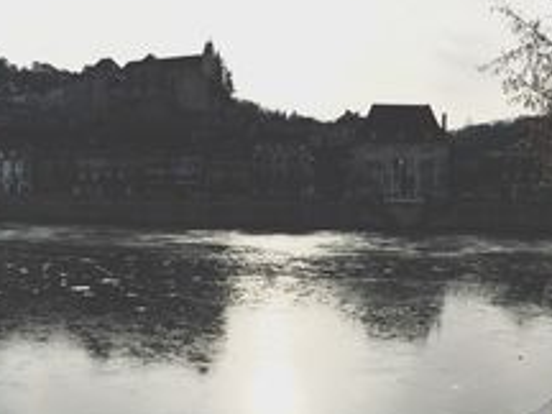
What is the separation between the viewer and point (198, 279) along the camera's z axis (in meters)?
50.5

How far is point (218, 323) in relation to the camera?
114 ft

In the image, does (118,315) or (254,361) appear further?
(118,315)

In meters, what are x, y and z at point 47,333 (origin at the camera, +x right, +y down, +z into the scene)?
(-7.16, 3.98, 30.81)

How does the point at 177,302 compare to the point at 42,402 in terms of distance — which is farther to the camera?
the point at 177,302

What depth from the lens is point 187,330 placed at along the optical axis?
32540 mm

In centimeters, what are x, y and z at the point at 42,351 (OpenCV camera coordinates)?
(-654, 406, 2750)

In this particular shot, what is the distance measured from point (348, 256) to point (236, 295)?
953 inches

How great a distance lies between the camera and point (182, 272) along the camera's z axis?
54.3 m

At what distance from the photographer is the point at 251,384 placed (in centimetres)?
2395

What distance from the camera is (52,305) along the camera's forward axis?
38.1m

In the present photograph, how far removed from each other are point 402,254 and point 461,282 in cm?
1987

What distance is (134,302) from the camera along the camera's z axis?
39461 millimetres

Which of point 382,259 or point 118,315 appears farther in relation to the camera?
point 382,259

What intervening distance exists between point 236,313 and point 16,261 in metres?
26.0

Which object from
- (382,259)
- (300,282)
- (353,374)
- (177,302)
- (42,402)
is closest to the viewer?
(42,402)

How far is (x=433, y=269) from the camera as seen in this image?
188 feet

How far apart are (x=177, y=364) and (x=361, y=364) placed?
15.9 ft

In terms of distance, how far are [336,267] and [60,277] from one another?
16.8 meters

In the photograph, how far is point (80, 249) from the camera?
71.9 metres

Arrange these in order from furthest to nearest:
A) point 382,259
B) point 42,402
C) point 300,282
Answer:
point 382,259 > point 300,282 > point 42,402

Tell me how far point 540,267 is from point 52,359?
1544 inches

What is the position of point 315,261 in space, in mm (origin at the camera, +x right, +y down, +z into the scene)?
(2329, 3398, 62657)
